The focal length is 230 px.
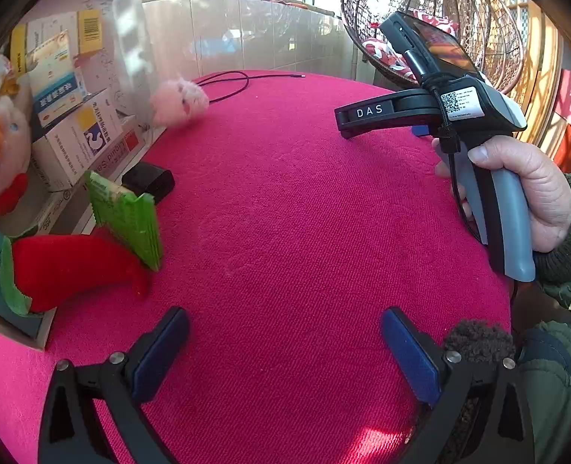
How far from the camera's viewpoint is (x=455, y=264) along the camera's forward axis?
0.13m

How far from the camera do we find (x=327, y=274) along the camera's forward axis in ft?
0.43

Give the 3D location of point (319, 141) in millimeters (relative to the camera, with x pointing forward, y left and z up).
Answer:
(231, -36, 96)

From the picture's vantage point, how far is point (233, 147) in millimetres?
225

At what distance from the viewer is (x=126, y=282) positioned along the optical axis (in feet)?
0.42

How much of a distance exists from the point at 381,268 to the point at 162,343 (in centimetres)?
12.6

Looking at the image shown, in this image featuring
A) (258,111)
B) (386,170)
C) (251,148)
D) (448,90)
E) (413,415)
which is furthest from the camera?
(258,111)

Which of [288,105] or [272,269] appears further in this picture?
[288,105]

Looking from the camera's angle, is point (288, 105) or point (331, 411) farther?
point (288, 105)

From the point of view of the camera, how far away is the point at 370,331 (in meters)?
0.11

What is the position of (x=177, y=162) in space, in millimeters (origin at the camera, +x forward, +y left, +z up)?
(213, 112, 73)

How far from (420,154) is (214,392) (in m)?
0.29

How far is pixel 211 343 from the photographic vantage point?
10.7cm

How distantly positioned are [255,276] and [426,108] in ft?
0.52

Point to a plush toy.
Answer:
(3, 156)

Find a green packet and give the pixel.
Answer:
[126,220]

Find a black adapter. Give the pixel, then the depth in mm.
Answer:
[149, 180], 163 mm

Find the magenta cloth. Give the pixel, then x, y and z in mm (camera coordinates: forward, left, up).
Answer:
[287,231], at (154, -1, 0)

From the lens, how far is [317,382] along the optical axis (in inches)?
3.66

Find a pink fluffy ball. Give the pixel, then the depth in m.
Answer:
(179, 99), 0.218 m

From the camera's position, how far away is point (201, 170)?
202mm

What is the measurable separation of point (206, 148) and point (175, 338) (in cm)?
19.8

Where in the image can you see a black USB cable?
(248,79)
